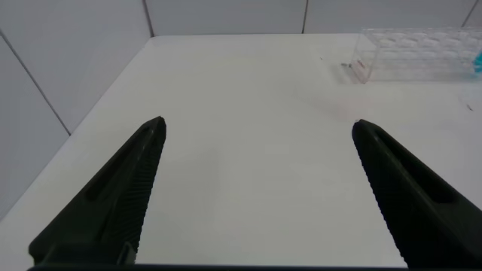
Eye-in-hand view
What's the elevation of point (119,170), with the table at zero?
It's 170 mm up.
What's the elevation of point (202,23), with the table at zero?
Its height is 27 mm.
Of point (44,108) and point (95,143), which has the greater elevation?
Point (44,108) is higher.
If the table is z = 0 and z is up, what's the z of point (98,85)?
Its height is 20 mm.
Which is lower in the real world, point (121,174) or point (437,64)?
Point (437,64) is lower.
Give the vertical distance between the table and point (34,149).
It's 28 mm up.
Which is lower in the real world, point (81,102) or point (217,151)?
It's point (217,151).
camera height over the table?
It's 234 mm up.
